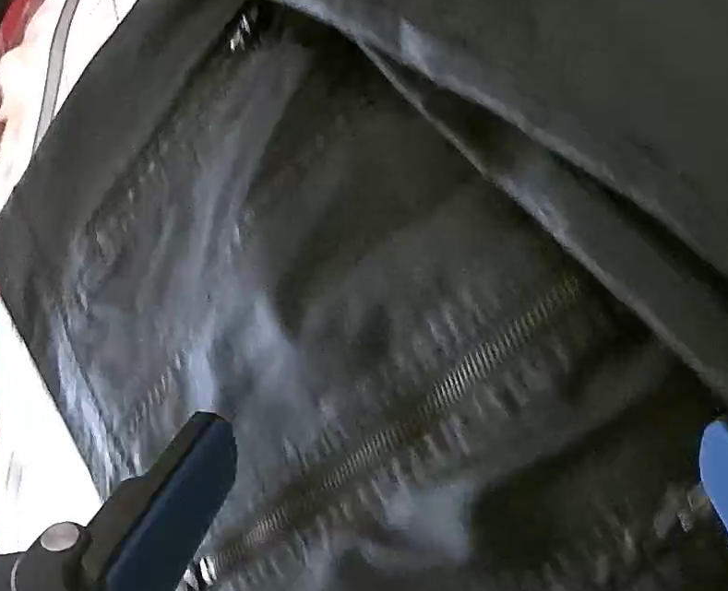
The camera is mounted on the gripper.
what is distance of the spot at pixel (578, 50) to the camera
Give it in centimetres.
roughly 14.8 centimeters

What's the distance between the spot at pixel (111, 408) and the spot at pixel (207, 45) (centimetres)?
roughly 18.1 centimeters

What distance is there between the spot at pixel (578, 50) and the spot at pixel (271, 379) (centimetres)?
roughly 16.0 centimeters

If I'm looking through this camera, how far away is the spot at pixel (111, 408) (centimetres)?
roughly 26.2 centimeters

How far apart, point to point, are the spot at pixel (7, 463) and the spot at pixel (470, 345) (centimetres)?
roughly 34.9 centimeters

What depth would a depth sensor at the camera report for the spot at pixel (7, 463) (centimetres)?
roughly 33.6 centimeters

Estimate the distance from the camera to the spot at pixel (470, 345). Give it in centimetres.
roughly 18.2 centimeters

